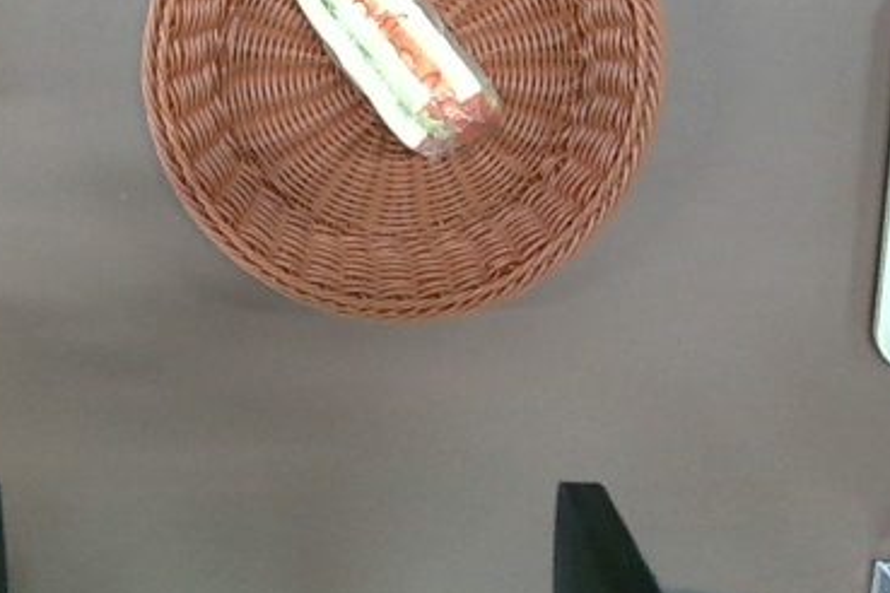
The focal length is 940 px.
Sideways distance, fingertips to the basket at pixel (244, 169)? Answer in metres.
left: 0.054 m
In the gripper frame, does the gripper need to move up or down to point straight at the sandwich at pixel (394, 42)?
up
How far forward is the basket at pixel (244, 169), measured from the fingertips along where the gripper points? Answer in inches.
16.6 in
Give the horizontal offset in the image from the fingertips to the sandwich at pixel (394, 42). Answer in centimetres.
right: 3.3 cm
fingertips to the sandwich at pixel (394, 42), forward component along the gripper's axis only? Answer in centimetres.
33.1 cm
